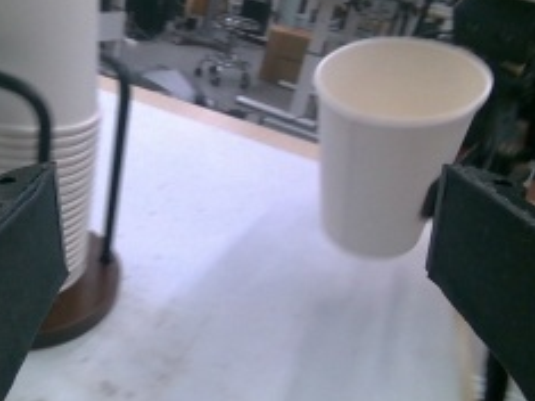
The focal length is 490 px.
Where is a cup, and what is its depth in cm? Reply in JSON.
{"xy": [401, 87], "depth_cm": 24.7}
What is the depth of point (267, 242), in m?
0.38
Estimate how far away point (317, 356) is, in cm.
27.3
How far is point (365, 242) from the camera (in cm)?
24.7
